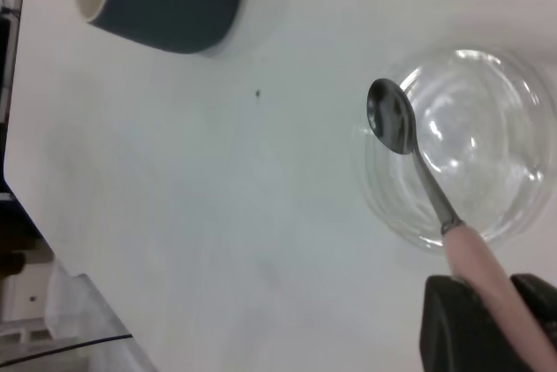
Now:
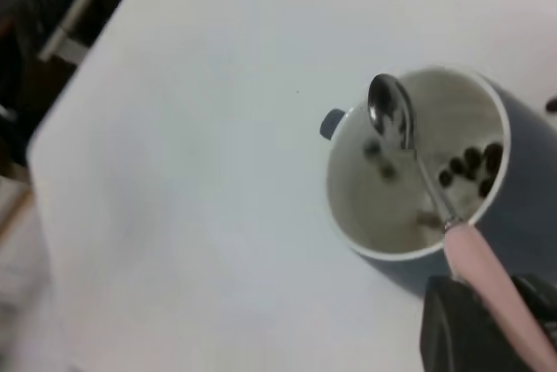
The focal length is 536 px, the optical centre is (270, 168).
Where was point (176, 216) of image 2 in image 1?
[90, 136]
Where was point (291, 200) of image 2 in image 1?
[138, 71]
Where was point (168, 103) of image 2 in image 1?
[65, 72]
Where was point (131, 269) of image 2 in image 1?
[78, 190]
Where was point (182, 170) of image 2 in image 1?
[84, 106]
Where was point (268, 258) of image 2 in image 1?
[137, 115]
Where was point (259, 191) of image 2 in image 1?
[123, 80]
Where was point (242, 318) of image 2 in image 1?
[135, 161]
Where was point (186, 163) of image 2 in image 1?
[85, 100]
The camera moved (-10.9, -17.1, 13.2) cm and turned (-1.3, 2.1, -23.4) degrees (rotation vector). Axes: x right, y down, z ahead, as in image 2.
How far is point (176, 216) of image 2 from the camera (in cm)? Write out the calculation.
Same point in image 1: (90, 136)
Lens distortion: small
With the camera's turn undone = (90, 136) rotated by (1.3, -2.1, 23.4) degrees = (98, 50)
Shift in y = 50 - 216 = -166 px
Pixels from centre = 50 - 168 = -118 px
Depth = (focal length × move down - pixels from centre × move ahead) / shift = (536 × (-17.1) - (-118) × 13.2) / (-166) = (-9165.6 - (-1557.6)) / (-166) = -7608 / (-166) = 45.8 cm
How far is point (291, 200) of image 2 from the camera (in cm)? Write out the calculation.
Same point in image 1: (138, 71)
Lens distortion: small
With the camera's turn undone = (138, 71) rotated by (1.3, -2.1, 23.4) degrees = (169, 9)
Shift in y = 9 - 200 = -191 px
Pixels from centre = 9 - 168 = -159 px
Depth = (focal length × move down - pixels from centre × move ahead) / shift = (536 × (-17.1) - (-159) × 13.2) / (-191) = (-9165.6 - (-2098.8)) / (-191) = -7066.8 / (-191) = 37.0 cm
